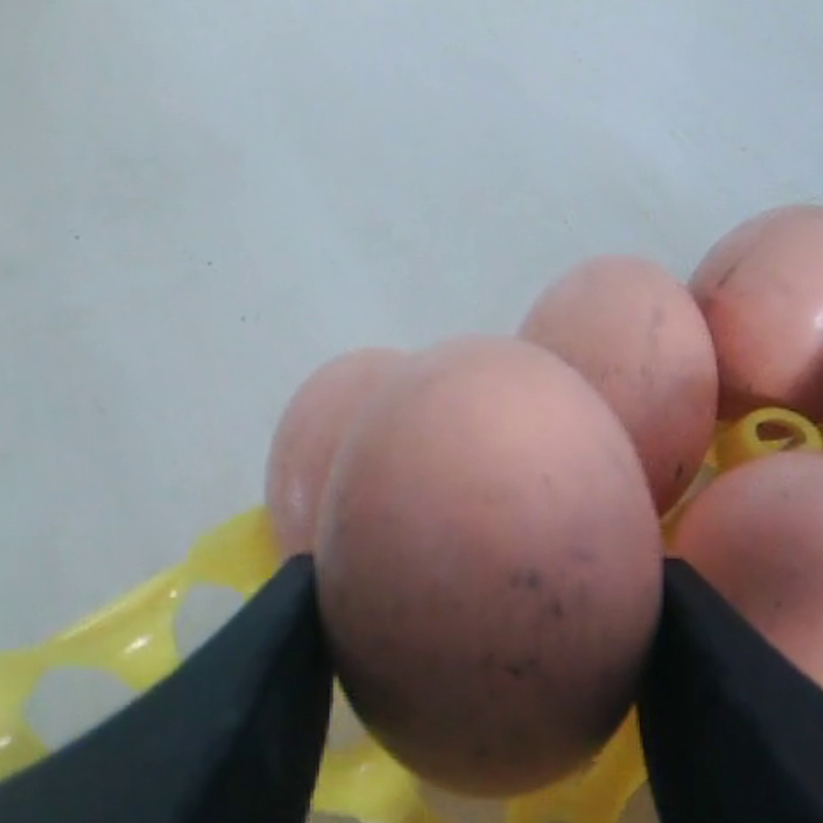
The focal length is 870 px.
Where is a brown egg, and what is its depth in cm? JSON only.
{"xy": [490, 554], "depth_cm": 9.0}
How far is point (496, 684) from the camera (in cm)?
9.1
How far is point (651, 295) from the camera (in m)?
0.164
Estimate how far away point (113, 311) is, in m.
0.276
